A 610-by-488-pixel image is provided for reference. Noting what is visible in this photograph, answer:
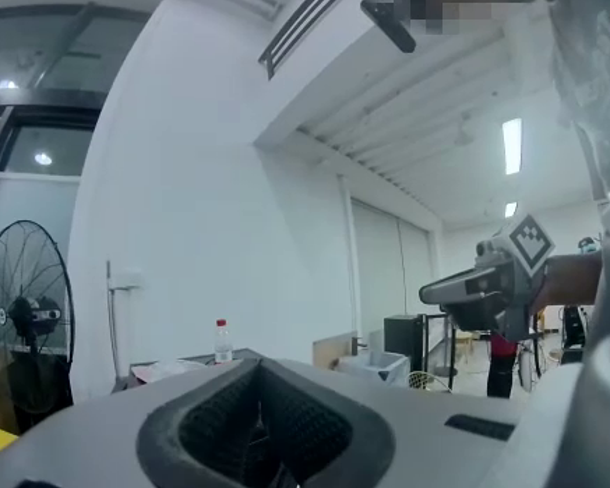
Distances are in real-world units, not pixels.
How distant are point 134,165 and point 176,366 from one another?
3.884ft

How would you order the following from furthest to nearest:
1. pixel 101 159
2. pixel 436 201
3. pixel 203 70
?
pixel 436 201, pixel 203 70, pixel 101 159

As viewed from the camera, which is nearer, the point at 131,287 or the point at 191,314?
the point at 131,287

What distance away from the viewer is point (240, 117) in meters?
1.617

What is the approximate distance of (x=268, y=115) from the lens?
150.6cm

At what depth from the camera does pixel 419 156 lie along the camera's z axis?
2.464 metres

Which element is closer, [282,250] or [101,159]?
[101,159]

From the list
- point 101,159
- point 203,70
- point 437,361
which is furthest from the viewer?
point 437,361

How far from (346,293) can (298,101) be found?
1.722 metres

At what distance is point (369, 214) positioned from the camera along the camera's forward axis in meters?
2.932

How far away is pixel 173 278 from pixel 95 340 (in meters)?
0.558

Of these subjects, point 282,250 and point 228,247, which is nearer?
point 228,247

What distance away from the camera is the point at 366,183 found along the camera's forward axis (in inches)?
106.85

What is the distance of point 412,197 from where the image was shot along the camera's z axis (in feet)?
12.119

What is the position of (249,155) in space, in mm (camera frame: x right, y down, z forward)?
(-428, -724, 1596)

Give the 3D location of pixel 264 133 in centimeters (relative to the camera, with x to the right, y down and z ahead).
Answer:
(-29.5, -89.3, 156.7)

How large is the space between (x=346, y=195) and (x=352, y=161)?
494mm

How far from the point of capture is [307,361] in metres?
1.610

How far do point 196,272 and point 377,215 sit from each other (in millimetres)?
2664

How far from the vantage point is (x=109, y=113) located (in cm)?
89.5

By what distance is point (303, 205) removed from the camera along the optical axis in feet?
6.235

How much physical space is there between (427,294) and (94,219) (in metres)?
1.401

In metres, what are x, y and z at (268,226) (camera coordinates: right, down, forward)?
(-0.274, -0.136, 1.591)
